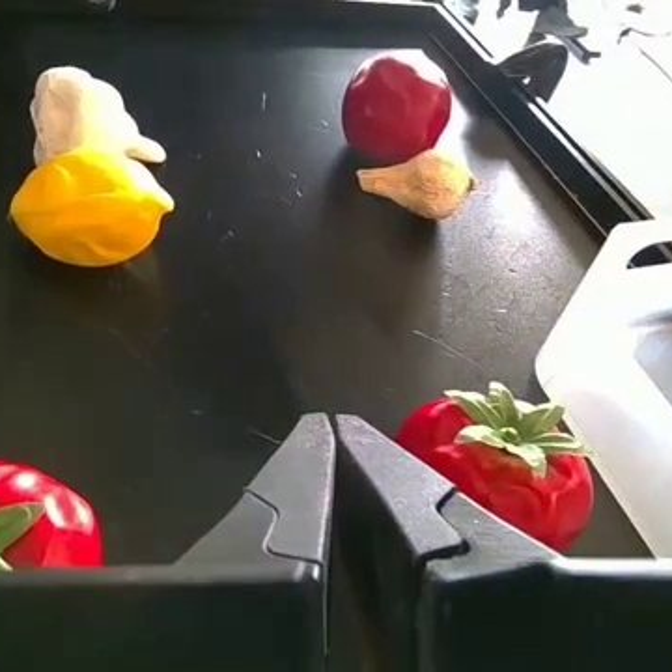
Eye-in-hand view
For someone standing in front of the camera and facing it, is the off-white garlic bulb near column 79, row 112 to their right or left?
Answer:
Right.
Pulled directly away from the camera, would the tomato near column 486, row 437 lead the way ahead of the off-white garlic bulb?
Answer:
No.
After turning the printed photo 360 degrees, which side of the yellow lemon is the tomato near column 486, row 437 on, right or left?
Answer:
Right.
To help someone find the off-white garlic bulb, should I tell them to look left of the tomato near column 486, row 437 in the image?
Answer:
Yes.
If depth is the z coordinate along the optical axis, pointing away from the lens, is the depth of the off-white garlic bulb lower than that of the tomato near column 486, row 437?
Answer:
No.
